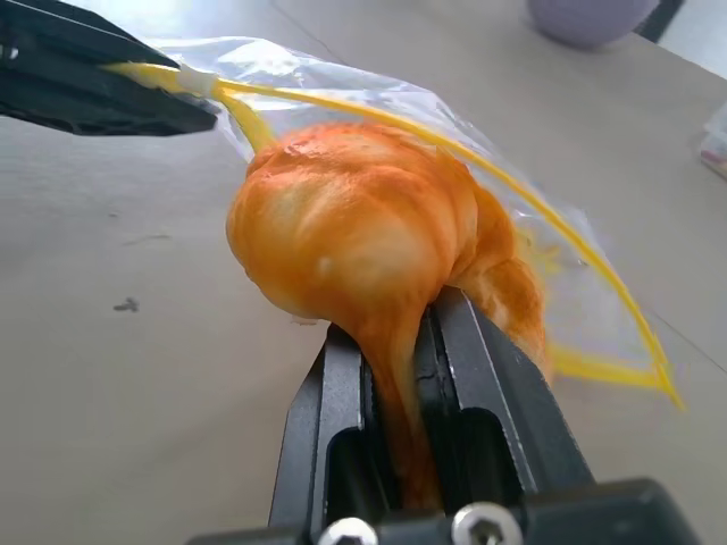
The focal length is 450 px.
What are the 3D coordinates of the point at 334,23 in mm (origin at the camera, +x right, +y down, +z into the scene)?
(-24, -227, 405)

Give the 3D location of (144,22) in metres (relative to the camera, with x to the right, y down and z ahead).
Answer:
(-0.160, -0.185, 0.327)

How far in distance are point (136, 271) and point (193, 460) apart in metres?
0.09

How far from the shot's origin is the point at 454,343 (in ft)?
0.21

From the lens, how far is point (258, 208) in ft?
0.24

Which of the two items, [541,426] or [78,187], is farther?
[78,187]

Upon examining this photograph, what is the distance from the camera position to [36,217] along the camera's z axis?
7.70 inches

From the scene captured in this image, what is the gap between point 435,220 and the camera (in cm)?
7.7

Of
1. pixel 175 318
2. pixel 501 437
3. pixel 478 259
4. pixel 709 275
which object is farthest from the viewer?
pixel 709 275

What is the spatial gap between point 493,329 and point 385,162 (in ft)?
0.11

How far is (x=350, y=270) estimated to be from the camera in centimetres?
6.6

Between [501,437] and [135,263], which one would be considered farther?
[135,263]

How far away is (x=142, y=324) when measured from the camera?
174mm

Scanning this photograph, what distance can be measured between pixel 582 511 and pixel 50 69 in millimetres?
170

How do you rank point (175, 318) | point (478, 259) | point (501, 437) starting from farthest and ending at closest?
point (175, 318), point (478, 259), point (501, 437)

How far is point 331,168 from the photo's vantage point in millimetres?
76

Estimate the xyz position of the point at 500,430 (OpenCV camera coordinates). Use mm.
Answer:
(18, 21, 57)

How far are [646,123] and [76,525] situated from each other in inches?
19.51

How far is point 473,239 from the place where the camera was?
0.303ft

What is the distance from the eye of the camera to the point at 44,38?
13.0cm

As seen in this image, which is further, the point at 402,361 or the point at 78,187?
the point at 78,187

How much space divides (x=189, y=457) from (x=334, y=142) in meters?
0.12

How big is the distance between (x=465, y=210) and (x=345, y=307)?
0.03 metres
